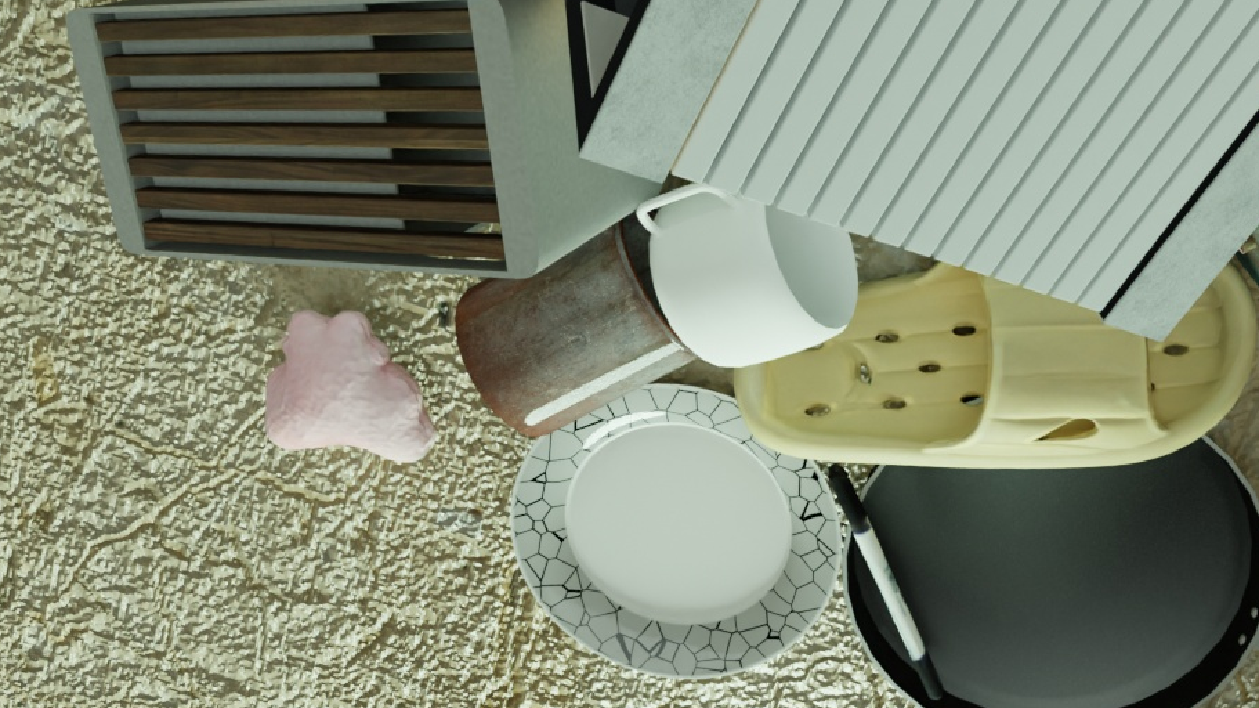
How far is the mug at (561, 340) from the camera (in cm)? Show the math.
Opposite edges: (469, 377), (654, 295)
Physical size parallel to the image plane ~ 10.4 cm
Size in pixels = sqrt((654 - 469)**2 + (377 - 295)**2) = 202 px
Focal length ~ 1270 px
Distance from the camera = focal length * physical size / size in pixels = 1270 * 10.4 / 202 = 65.4 cm
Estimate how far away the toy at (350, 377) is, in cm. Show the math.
Opposite edges: (264, 427), (435, 428)
Physical size parallel to the image plane ~ 9.4 cm
Size in pixels = sqrt((435 - 264)**2 + (428 - 427)**2) = 171 px
Distance from the camera = focal length * physical size / size in pixels = 1270 * 9.4 / 171 = 69.8 cm
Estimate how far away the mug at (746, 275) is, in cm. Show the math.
Opposite edges: (650, 278), (859, 279)
Physical size parallel to the image plane ~ 10.0 cm
Size in pixels = sqrt((859 - 650)**2 + (279 - 278)**2) = 209 px
Distance from the camera = focal length * physical size / size in pixels = 1270 * 10.0 / 209 = 60.8 cm
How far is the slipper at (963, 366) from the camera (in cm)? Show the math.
Opposite edges: (738, 369), (1253, 366)
Physical size parallel to the image plane ~ 25.1 cm
Size in pixels = sqrt((1253 - 738)**2 + (369 - 366)**2) = 515 px
Distance from the camera = focal length * physical size / size in pixels = 1270 * 25.1 / 515 = 61.9 cm
